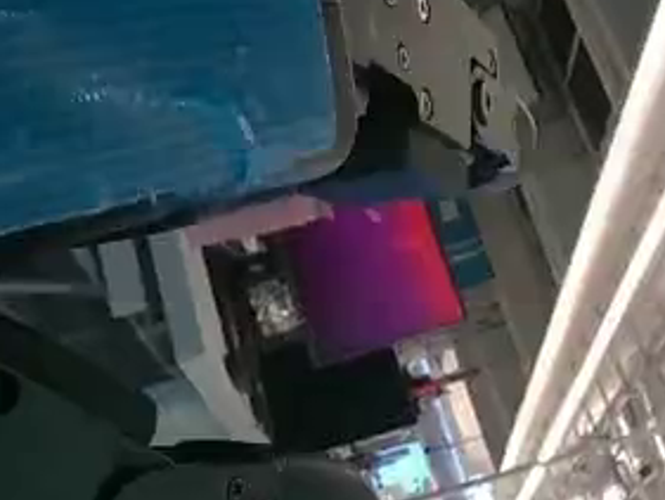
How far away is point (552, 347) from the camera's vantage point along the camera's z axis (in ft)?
18.495

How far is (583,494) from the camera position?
572.0cm

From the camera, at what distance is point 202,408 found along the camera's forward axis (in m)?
1.848

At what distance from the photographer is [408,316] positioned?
2.159 m

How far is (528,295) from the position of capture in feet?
18.795

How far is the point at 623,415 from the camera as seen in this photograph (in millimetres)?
5789

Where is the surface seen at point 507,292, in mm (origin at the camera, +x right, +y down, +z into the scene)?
(1083, 270, 5735)

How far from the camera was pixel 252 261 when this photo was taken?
236.2 centimetres

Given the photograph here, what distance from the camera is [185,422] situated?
1.873 meters

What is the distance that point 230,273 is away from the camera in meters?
2.250
